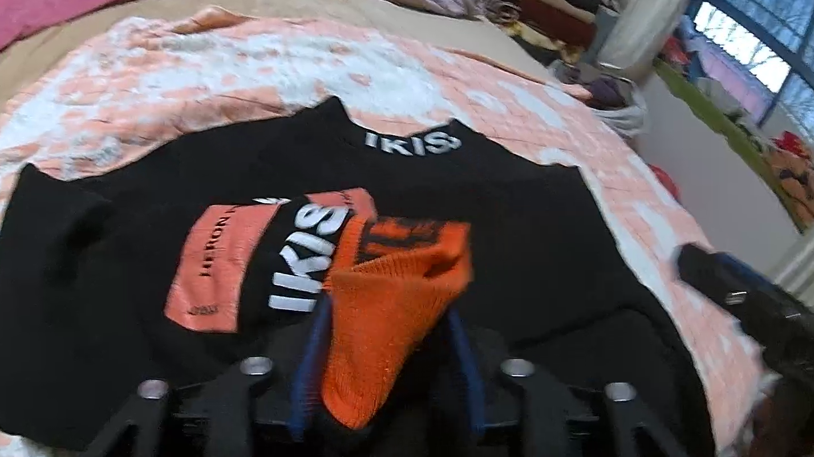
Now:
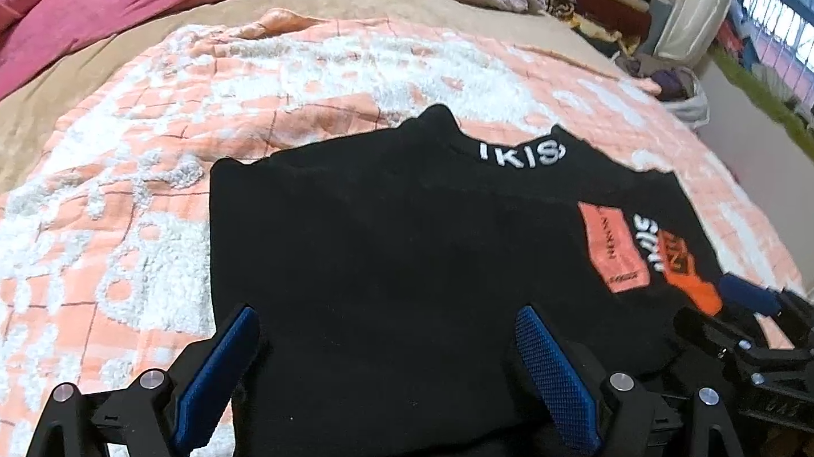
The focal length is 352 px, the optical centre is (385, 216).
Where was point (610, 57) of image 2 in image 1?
[547, 64]
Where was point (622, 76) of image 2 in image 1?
[550, 80]
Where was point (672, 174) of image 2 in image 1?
[576, 168]
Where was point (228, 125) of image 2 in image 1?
[146, 112]
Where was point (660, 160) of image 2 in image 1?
[571, 158]
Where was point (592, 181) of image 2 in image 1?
[484, 172]
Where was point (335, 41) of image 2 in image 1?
[259, 39]
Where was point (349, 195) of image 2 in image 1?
[234, 172]
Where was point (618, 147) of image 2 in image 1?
[524, 144]
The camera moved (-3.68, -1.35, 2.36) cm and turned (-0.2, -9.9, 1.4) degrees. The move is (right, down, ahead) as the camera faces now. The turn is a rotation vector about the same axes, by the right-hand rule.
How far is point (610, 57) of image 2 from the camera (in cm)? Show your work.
Match in image 1: (547, 64)
Lens distortion: too large to triangulate
Depth by eye ≈ 131.2 cm
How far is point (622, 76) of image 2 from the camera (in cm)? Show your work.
Match in image 1: (550, 80)
Lens distortion: too large to triangulate
Depth by eye ≈ 59.9 cm
